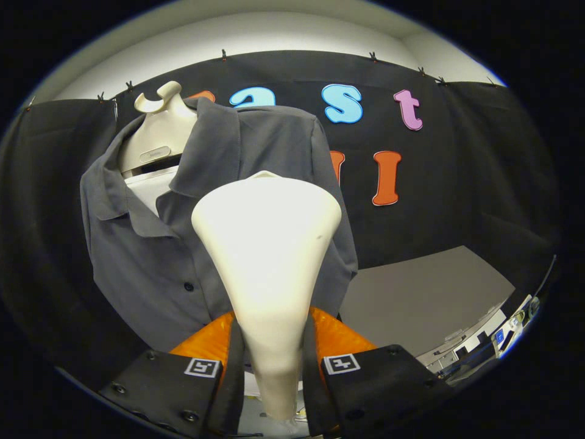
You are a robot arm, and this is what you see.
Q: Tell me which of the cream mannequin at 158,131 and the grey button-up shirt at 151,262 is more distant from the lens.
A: Checking the cream mannequin at 158,131 against the grey button-up shirt at 151,262, the farther from the camera turns out to be the grey button-up shirt.
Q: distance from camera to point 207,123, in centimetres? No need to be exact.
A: From the viewpoint of this photo, point 207,123 is 19 cm away.
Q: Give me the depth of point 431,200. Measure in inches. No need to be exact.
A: From where the picture was taken, point 431,200 is about 41 in away.
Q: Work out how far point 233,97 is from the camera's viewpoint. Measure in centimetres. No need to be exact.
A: From the viewpoint of this photo, point 233,97 is 75 cm away.
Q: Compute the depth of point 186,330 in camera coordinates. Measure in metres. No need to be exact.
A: The depth of point 186,330 is 0.29 m.
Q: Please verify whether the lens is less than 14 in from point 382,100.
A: No
